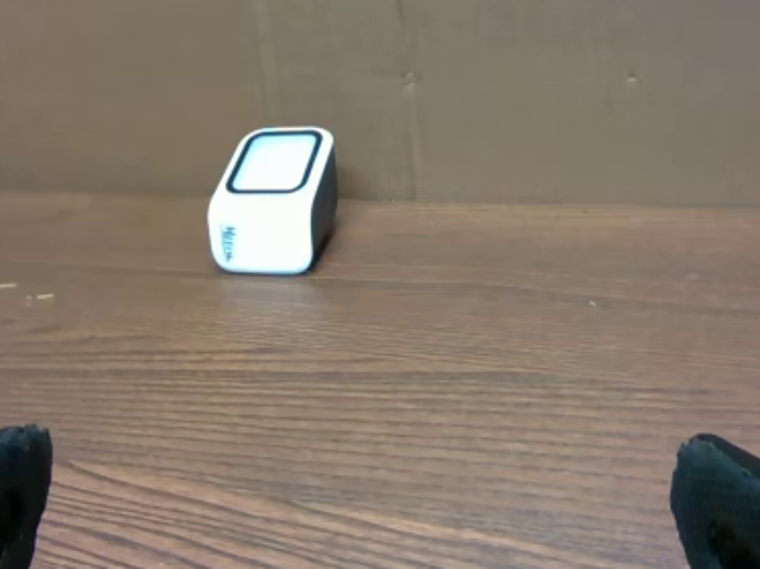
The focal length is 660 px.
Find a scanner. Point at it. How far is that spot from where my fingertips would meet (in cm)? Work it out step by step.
Where the fingertips would meet: at (360, 464), depth ~ 9.5 cm
Scanner: at (273, 200), depth ~ 53.1 cm
Ahead = object depth - fingertip depth = 53.1 - 9.5 = 43.6 cm
Right of the fingertips ~ -7.1 cm
Down from the fingertips ~ -5.3 cm
Straight-line distance = sqrt(ahead**2 + right**2 + down**2) = sqrt(43.6**2 + (-7.1)**2 + (-5.3)**2) = 44.5 cm
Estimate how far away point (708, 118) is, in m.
0.544
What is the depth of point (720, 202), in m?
0.571
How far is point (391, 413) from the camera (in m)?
0.381
